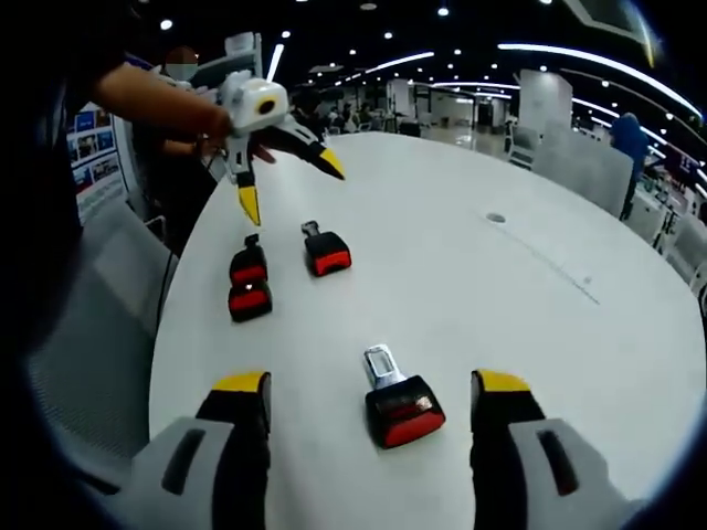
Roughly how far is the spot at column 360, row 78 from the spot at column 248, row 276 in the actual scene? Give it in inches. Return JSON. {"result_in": 270.3}
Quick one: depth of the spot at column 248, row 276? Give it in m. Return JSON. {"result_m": 0.271}
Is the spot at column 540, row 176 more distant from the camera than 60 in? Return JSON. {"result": false}
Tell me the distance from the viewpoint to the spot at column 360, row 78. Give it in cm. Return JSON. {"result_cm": 473.4}
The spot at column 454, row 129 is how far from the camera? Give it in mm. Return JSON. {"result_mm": 5005}
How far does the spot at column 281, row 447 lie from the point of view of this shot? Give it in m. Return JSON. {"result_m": 0.137}
